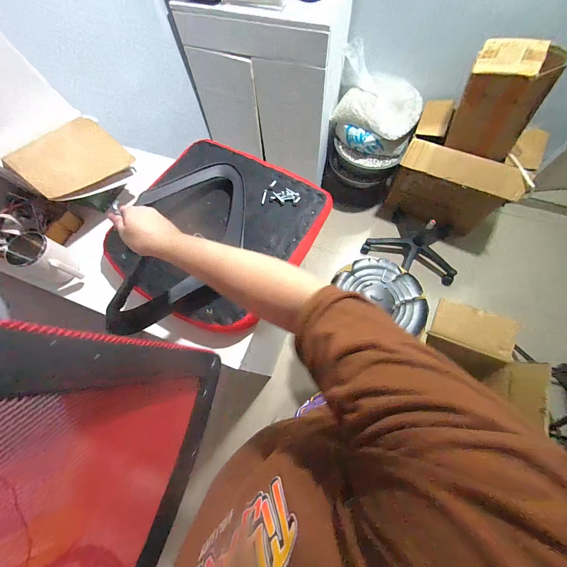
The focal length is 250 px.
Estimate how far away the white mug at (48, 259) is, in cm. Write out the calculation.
Edge pixels: (11, 239), (81, 280)
Real size ≈ 19.3 cm
Size in pixels = sqrt((81 - 11)^2 + (280 - 239)^2) = 81 px
Distance = focal length * real size / size in pixels = 250 * 19.3 / 81 = 59.6 cm
